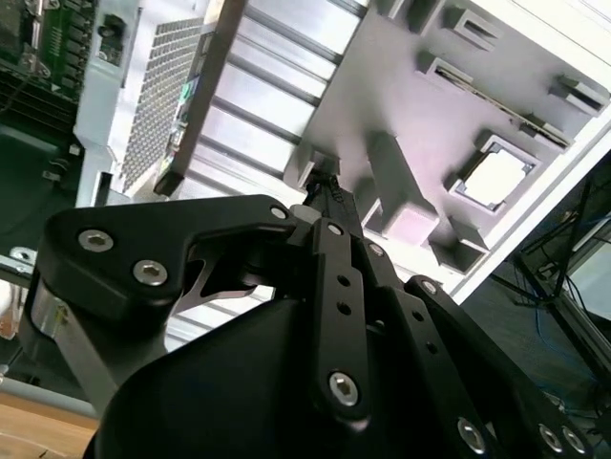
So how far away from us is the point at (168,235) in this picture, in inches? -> 3.4 in or so.
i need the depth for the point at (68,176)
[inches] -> Looks like 12.8 in.
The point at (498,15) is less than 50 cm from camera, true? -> yes
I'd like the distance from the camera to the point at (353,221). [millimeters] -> Roughly 147 mm from the viewpoint.
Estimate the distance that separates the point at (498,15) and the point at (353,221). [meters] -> It's about 0.257 m.
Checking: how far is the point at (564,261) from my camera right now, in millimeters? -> 1114 mm, roughly.
